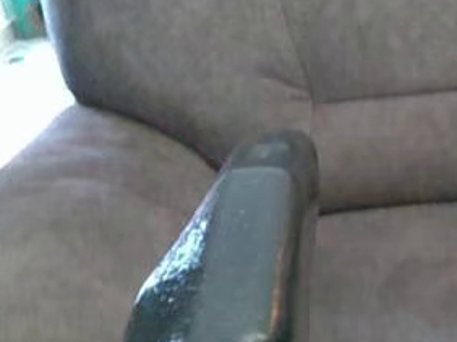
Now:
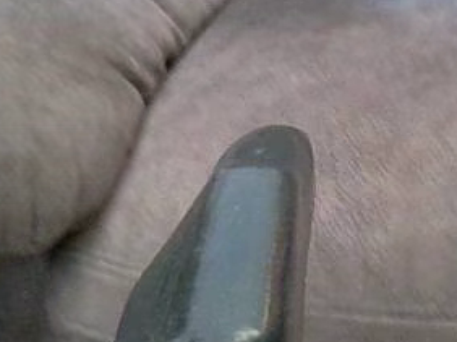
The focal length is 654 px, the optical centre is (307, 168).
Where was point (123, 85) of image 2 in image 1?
out of view
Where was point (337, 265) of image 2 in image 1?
out of view
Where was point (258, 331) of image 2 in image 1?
on the gripper
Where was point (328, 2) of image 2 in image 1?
out of view
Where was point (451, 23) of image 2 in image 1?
out of view
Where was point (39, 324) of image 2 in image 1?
out of view
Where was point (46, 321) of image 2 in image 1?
out of view
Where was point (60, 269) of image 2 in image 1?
out of view
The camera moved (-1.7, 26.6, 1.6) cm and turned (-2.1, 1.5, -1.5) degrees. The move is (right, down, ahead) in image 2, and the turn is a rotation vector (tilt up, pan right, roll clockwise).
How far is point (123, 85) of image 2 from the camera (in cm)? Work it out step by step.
In image 1: out of view, so can't triangulate
Estimated depth ≈ 39.5 cm
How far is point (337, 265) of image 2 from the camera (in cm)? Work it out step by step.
In image 1: out of view, so can't triangulate
Estimated depth ≈ 33.4 cm
